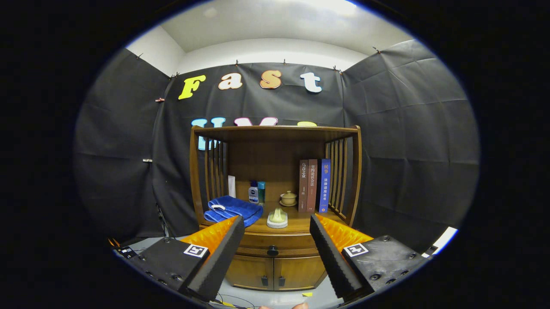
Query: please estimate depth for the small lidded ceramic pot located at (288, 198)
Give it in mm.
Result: Around 638 mm.
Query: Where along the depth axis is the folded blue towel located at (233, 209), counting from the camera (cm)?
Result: Around 45.8 cm.
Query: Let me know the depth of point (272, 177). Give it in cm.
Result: Around 73.1 cm.
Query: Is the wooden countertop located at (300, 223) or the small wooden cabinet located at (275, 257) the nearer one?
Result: The small wooden cabinet.
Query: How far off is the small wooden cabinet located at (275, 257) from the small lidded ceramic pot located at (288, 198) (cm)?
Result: Around 32.7 cm.
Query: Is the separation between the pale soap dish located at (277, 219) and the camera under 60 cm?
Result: Yes.
